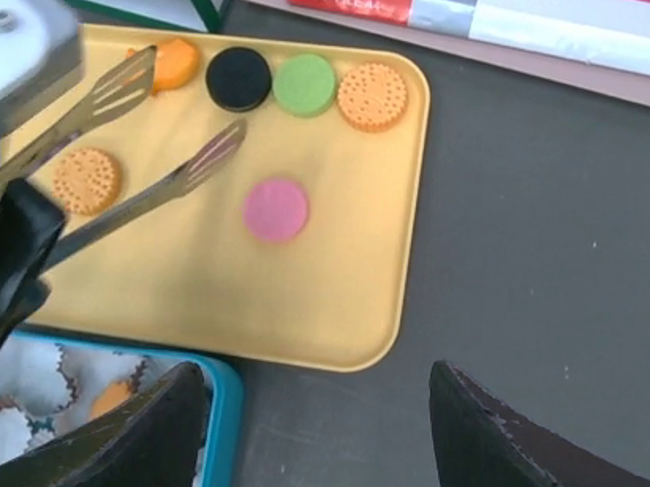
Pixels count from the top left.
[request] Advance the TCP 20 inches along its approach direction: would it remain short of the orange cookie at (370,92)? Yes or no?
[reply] No
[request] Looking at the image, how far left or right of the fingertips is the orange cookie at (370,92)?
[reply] Right 3 centimetres
